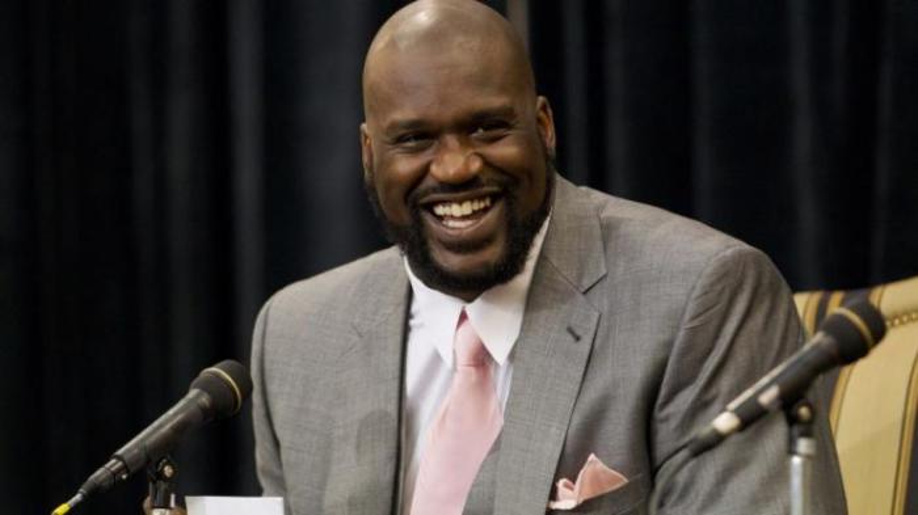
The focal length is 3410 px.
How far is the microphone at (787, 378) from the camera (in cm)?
385.7
